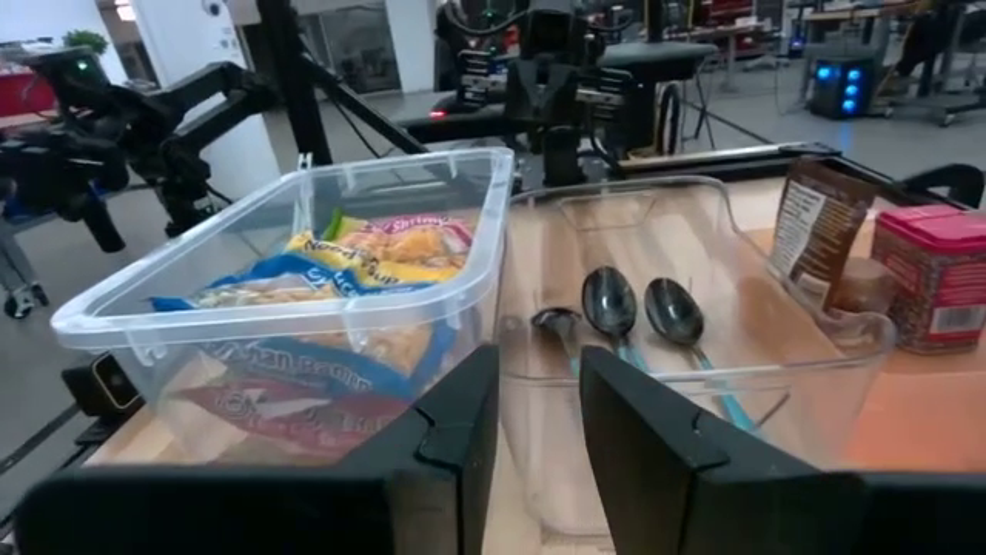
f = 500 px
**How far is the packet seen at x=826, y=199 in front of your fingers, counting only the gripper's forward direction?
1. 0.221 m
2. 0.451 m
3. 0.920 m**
1. 0.221 m

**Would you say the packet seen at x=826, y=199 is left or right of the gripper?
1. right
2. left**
1. right

